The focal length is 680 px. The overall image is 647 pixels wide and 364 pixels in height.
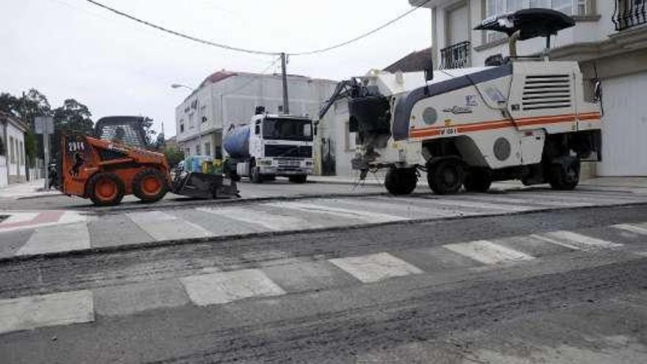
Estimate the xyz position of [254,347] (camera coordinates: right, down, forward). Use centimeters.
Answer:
(-45, 106, 436)

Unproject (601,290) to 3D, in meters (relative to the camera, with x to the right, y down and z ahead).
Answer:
(2.36, 0.92, 5.79)

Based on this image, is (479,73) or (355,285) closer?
(355,285)

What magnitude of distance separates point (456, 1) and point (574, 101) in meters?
11.6

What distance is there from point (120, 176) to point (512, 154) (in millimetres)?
8790

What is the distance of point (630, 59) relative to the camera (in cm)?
1855

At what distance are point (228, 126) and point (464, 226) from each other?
46191mm

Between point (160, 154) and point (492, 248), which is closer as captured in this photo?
point (492, 248)

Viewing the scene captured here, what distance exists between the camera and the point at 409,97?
47.6 ft

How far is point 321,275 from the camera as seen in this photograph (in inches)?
248

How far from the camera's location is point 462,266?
265 inches

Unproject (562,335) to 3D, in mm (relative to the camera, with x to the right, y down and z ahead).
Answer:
(1603, 1029, 4559)

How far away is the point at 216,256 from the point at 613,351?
3945 mm

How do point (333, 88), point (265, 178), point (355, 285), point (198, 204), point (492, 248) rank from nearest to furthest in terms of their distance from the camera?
point (355, 285), point (492, 248), point (198, 204), point (265, 178), point (333, 88)

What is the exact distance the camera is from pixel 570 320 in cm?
489

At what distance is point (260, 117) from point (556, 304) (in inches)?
949

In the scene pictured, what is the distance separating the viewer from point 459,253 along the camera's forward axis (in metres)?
7.18

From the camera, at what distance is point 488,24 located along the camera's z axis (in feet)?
57.0

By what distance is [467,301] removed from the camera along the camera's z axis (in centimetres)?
545

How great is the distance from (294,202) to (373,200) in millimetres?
1584

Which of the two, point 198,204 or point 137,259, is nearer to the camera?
point 137,259

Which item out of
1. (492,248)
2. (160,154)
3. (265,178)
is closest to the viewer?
(492,248)

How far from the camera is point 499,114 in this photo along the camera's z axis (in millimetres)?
14953
